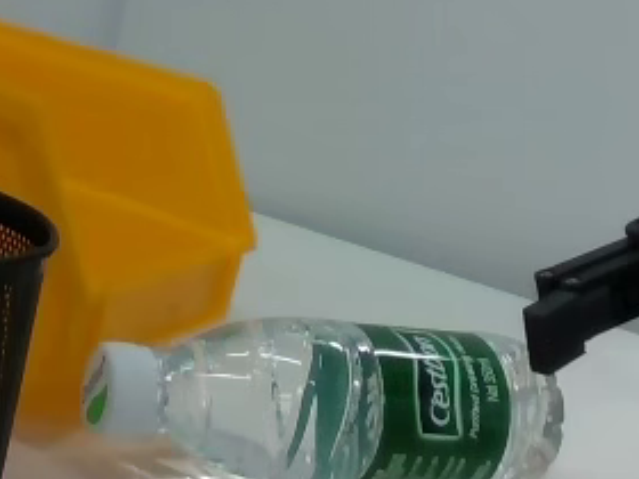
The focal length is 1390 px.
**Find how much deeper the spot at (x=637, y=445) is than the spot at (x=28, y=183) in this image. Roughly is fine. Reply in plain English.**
About 186 mm.

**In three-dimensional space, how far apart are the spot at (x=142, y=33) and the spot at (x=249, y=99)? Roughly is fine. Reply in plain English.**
Somewhere around 89 mm.

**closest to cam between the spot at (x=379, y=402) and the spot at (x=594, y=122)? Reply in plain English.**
That's the spot at (x=379, y=402).

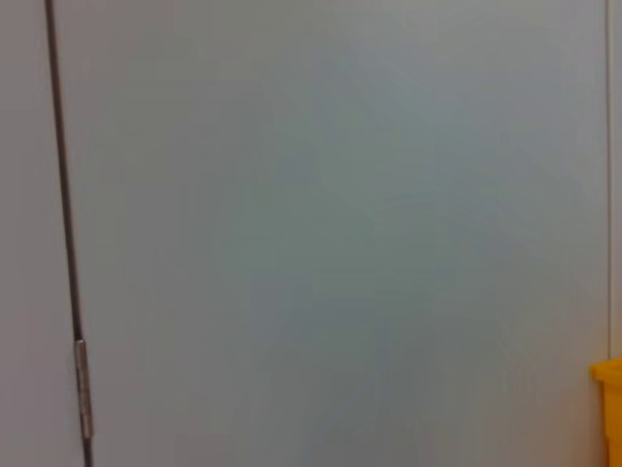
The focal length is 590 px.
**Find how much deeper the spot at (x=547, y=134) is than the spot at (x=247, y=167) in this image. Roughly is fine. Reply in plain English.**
About 130 mm.

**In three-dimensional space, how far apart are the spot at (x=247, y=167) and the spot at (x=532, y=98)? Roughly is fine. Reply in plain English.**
Somewhere around 229 mm.

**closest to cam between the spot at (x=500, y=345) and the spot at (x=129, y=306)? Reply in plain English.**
That's the spot at (x=129, y=306).

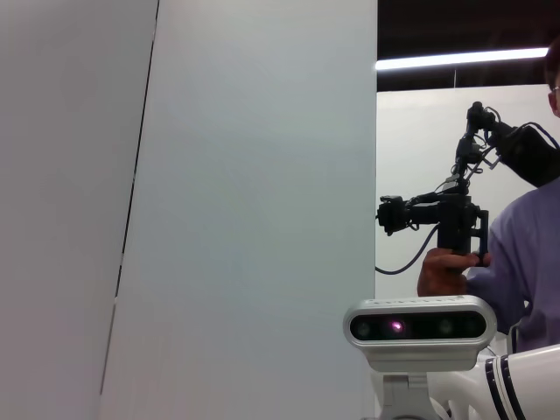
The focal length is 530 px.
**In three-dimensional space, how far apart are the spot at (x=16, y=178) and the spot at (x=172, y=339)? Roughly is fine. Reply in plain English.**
Somewhere around 341 mm.

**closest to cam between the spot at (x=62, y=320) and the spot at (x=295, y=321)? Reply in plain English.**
That's the spot at (x=62, y=320).

